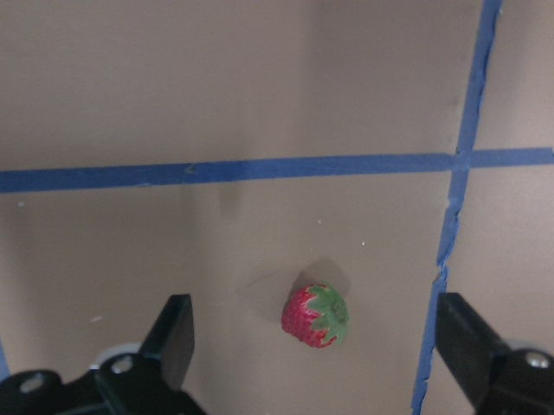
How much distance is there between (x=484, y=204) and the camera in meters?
0.22

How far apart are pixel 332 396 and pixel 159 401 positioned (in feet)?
0.65

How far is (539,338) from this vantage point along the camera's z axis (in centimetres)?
27.3

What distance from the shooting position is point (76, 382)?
0.10m

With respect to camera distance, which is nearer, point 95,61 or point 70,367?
point 95,61

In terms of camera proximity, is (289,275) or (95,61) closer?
(95,61)

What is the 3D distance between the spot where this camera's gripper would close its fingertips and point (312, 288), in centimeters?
4.4

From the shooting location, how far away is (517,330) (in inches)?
10.46

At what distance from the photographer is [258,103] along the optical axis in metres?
0.18

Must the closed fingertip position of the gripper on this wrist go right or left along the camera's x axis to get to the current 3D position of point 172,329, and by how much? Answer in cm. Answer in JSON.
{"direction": "left", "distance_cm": 4.4}

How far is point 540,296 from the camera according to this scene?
0.26m

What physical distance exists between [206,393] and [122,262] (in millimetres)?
95

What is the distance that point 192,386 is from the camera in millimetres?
228

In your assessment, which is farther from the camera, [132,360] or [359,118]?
[359,118]

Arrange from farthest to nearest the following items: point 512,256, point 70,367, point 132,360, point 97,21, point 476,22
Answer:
point 512,256 > point 70,367 > point 476,22 > point 97,21 > point 132,360

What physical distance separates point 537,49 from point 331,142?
0.11m

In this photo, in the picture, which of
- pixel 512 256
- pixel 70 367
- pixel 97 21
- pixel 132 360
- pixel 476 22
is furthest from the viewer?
pixel 512 256

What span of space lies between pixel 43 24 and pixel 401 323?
0.23 metres

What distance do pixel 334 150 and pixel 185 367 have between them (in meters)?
0.12

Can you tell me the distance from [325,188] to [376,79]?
0.185ft

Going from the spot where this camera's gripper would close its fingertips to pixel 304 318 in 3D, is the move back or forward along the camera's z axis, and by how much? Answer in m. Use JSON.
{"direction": "forward", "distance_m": 0.036}

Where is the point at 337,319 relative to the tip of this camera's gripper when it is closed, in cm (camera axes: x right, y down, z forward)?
(1.5, 1.7, 3.9)

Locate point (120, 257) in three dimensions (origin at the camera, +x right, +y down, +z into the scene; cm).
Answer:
(-7.8, 2.4, 19.3)

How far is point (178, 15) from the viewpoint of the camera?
16.2cm

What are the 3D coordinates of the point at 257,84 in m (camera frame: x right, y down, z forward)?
(-0.012, -0.053, 0.177)

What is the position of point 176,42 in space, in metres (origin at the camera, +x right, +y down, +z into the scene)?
(-0.044, -0.067, 0.165)

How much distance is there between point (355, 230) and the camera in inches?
8.38
